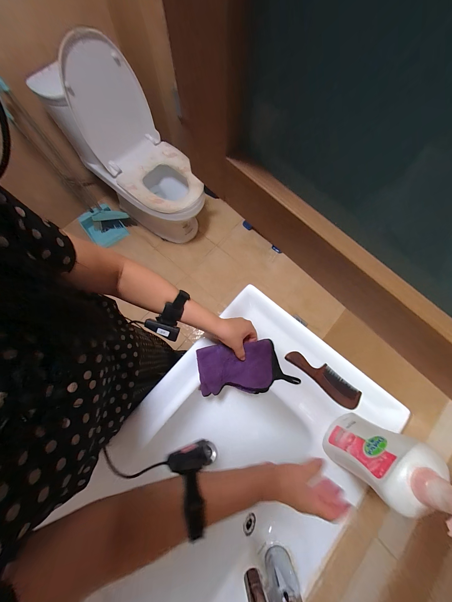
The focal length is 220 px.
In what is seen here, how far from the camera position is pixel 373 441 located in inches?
13.98

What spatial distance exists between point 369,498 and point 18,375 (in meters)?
0.607

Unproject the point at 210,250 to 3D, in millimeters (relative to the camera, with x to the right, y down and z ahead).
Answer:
(-114, -364, 1542)

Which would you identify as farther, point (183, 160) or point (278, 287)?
point (278, 287)

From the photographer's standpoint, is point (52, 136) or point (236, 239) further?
point (236, 239)

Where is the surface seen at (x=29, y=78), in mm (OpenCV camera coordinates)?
(-776, -881, 851)

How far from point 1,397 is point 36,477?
8.6cm

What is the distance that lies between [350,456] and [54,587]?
42.0cm

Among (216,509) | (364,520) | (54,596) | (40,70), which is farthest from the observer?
(40,70)

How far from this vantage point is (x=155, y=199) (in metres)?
1.104

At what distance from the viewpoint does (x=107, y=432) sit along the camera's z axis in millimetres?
369

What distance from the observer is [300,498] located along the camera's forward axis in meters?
0.322

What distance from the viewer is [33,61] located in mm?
811

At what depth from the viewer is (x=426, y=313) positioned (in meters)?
0.161

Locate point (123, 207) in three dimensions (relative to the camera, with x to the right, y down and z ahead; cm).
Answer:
(-68.8, -62.8, 145.3)

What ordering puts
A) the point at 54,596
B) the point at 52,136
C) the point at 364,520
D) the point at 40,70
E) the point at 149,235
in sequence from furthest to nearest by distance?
the point at 149,235, the point at 52,136, the point at 40,70, the point at 364,520, the point at 54,596

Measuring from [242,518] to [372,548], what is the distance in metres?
0.249

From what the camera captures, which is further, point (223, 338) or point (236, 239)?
point (236, 239)

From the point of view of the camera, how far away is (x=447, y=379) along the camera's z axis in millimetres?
181

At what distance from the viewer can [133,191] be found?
111.7cm

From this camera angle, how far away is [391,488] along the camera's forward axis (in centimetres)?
28.9

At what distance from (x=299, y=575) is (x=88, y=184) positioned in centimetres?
180.9

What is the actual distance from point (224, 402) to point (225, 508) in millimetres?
304
